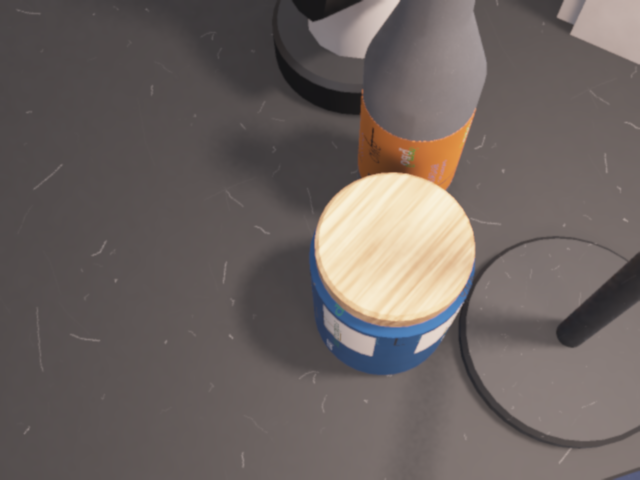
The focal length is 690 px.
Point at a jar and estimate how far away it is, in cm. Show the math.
Pixel: (389, 271)
Opposite edges: (311, 274), (473, 274)
Size in pixels = 473 - 311 = 162 px
True size ≈ 7.8 cm
Distance = focal length × true size / size in pixels = 690 × 7.8 / 162 = 33.2 cm
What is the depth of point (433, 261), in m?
0.33
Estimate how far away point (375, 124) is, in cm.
35.6
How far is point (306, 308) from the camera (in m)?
0.44
